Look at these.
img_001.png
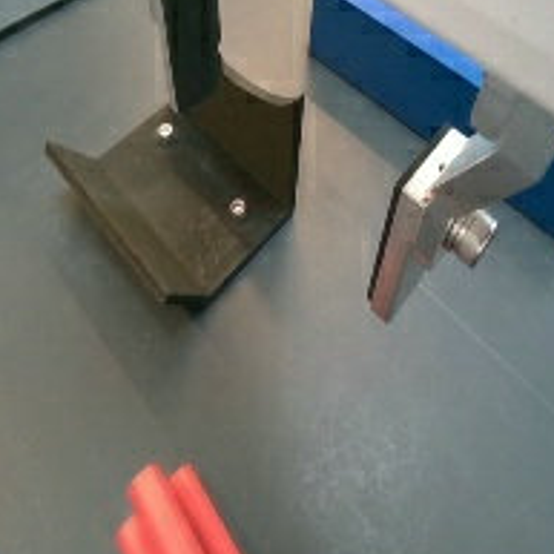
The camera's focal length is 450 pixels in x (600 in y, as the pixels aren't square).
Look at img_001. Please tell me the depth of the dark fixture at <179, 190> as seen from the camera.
approx. 11.7in
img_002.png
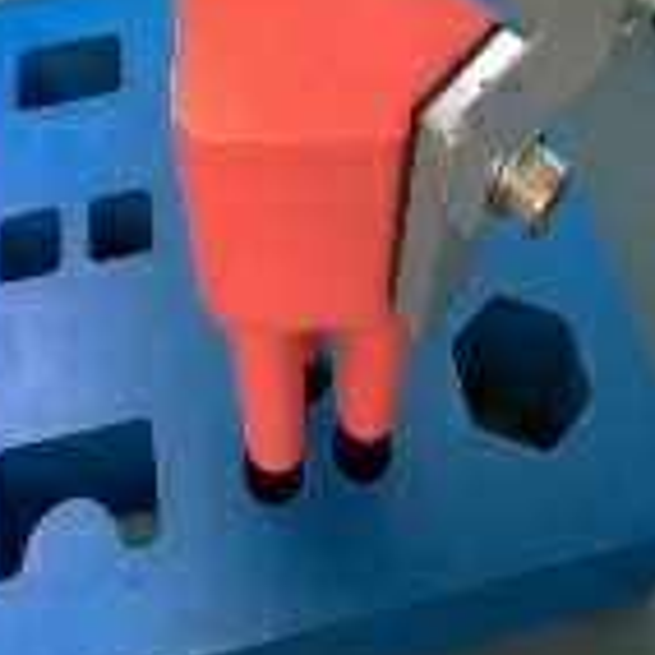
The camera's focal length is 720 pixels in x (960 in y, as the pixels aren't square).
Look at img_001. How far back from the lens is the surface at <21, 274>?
approx. 10.8in
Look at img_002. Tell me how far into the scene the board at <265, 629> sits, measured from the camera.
approx. 7.6in
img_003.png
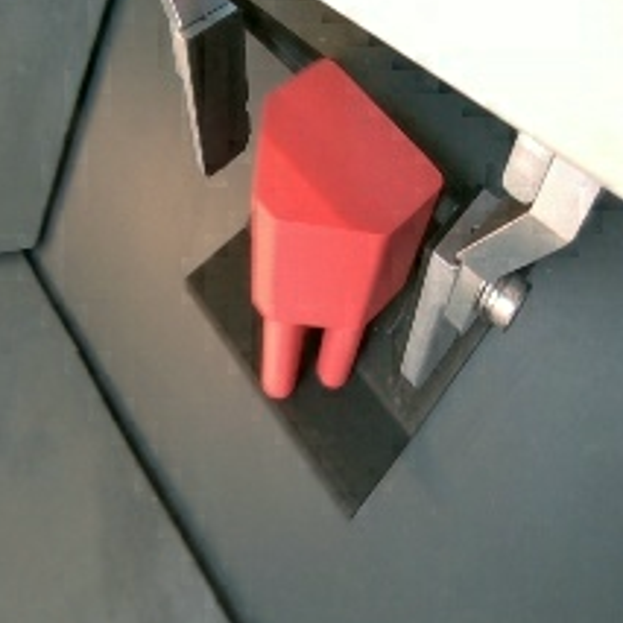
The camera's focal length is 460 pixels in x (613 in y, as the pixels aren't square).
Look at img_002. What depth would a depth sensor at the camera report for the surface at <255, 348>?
approx. 6.1in
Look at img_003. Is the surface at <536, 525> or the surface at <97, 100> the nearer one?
the surface at <536, 525>
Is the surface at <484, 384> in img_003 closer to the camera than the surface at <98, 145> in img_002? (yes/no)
yes
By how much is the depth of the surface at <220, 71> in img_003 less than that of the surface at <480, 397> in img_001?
4.2in
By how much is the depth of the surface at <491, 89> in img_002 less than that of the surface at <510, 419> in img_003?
3.6in
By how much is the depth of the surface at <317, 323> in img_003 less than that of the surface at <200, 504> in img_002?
2.0in
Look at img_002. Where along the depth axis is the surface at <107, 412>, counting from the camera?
approx. 8.7in
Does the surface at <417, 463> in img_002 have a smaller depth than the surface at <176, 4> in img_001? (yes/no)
no
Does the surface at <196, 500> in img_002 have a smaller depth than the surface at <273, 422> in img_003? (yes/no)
yes
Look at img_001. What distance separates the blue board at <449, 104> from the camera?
approx. 12.2in
